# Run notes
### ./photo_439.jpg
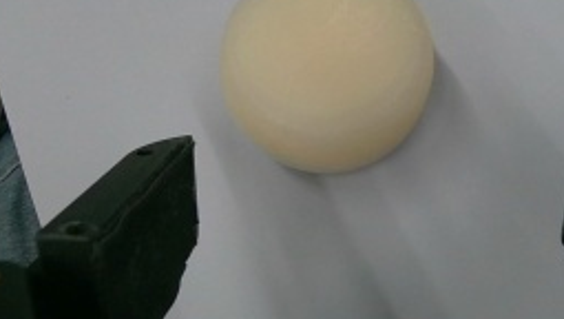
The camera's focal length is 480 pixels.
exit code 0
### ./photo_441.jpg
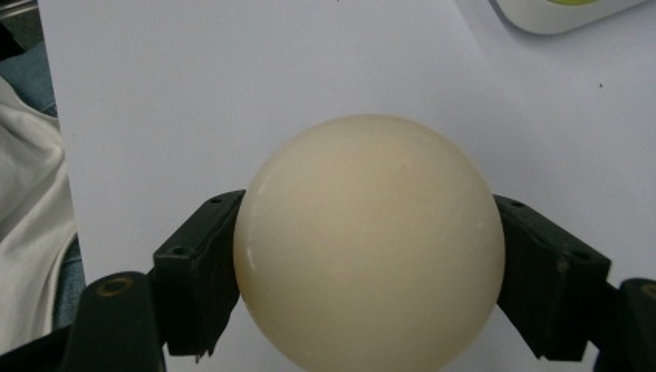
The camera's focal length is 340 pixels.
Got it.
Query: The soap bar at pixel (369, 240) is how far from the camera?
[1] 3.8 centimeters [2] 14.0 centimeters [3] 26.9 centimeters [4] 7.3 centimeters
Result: 4
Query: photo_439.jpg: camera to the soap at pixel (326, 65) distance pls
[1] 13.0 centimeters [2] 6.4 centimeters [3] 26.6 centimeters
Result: 1
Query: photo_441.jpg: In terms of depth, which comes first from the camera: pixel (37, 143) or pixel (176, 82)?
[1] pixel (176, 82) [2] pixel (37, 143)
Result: 1
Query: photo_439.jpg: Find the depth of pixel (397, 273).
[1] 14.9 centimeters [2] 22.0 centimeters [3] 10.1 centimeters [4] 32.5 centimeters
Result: 1
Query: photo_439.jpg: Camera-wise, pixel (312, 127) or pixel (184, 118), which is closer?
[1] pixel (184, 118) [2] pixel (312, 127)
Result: 2
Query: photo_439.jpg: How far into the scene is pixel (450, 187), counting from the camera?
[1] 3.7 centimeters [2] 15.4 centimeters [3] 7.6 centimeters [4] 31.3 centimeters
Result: 2
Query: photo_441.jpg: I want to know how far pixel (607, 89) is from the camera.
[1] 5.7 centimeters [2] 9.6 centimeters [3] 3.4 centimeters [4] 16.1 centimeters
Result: 4
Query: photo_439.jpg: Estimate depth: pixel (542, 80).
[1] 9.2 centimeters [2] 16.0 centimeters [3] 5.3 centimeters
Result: 2
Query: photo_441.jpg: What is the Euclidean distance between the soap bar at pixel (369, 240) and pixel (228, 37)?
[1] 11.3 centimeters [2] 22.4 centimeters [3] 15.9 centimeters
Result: 3
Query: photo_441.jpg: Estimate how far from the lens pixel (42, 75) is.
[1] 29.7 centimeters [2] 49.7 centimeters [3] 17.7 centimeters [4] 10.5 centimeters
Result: 1
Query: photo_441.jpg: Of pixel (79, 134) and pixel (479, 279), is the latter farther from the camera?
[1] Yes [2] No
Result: 2
